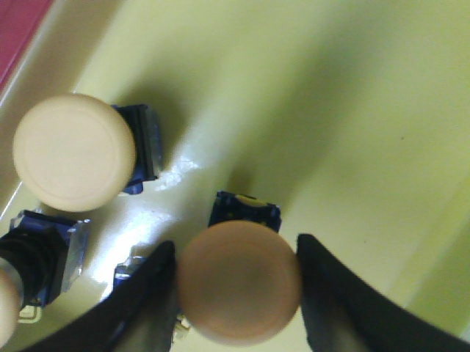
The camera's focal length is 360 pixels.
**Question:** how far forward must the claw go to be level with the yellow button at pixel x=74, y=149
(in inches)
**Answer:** I'd say 0.5 in.

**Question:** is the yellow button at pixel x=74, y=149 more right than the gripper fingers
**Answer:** No.

